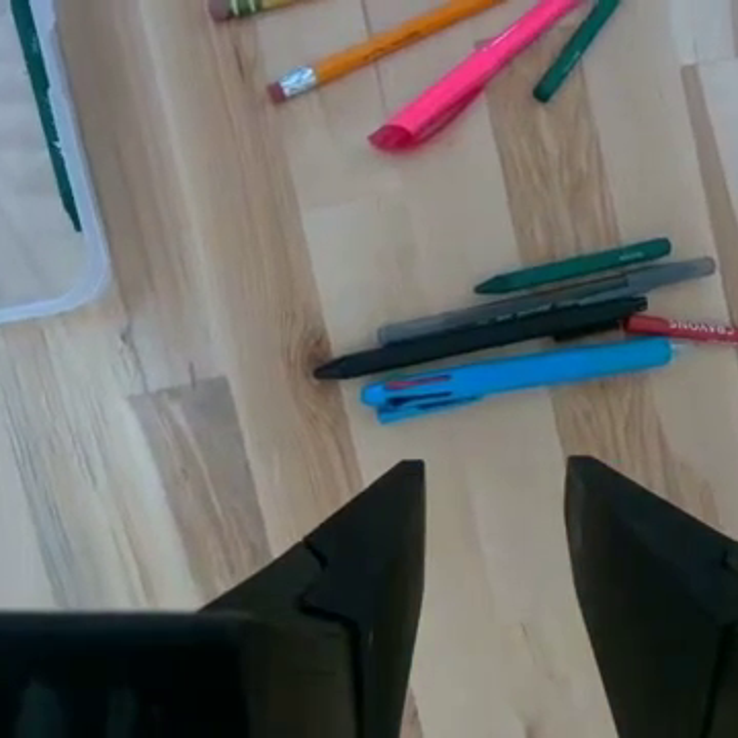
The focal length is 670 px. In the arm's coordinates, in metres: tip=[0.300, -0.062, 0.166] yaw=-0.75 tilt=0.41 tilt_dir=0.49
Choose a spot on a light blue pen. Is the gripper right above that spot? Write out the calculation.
Light blue pen: at (415, 396)
Going straight down, the gripper lands at: (407, 435)
Offset right in the image ~ 0.001 m
Offset up in the image ~ 0.016 m
Image right, in the arm's axes = (cos(yaw), sin(yaw)) = (cos(-0.75), sin(-0.75)) = (0.732, -0.682)
Image up, in the arm's axes = (-sin(yaw), cos(yaw)) = (0.682, 0.732)
Move = offset right * image right + offset up * image up = 0.001 * (0.732, -0.682) + 0.016 * (0.682, 0.732) = (0.012, 0.011) m
Target = tip + move = (0.300, -0.062) + (0.012, 0.011) = (0.312, -0.051) m
Distance to move = sqrt(0.012**2 + 0.011**2) = 0.016 m
Lined up (within 0.02 m)? 0.016 < 0.02, so yes
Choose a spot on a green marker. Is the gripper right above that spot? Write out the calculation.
Green marker: at (642, 253)
Going straight down, the gripper lands at: (407, 435)
Offset right in the image ~ 0.103 m
Offset up in the image ~ 0.079 m
Image right, in the arm's axes = (cos(yaw), sin(yaw)) = (cos(-0.75), sin(-0.75)) = (0.732, -0.682)
Image up, in the arm's axes = (-sin(yaw), cos(yaw)) = (0.682, 0.732)
Move = offset right * image right + offset up * image up = 0.103 * (0.732, -0.682) + 0.079 * (0.682, 0.732) = (0.129, -0.012) m
Target = tip + move = (0.300, -0.062) + (0.129, -0.012) = (0.429, -0.074) m
Distance to move = sqrt(0.129**2 + (-0.012)**2) = 0.130 m
Lined up (within 0.02 m)? 0.130 >= 0.02, so no
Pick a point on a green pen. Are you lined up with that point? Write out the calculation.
Green pen: at (572, 52)
Going straight down, the gripper lands at: (407, 435)
Offset right in the image ~ 0.069 m
Offset up in the image ~ 0.164 m
Image right, in the arm's axes = (cos(yaw), sin(yaw)) = (cos(-0.75), sin(-0.75)) = (0.732, -0.682)
Image up, in the arm's axes = (-sin(yaw), cos(yaw)) = (0.682, 0.732)
Move = offset right * image right + offset up * image up = 0.069 * (0.732, -0.682) + 0.164 * (0.682, 0.732) = (0.162, 0.073) m
Target = tip + move = (0.300, -0.062) + (0.162, 0.073) = (0.462, 0.011) m
Distance to move = sqrt(0.162**2 + 0.073**2) = 0.178 m
Lined up (within 0.02 m)? 0.178 >= 0.02, so no
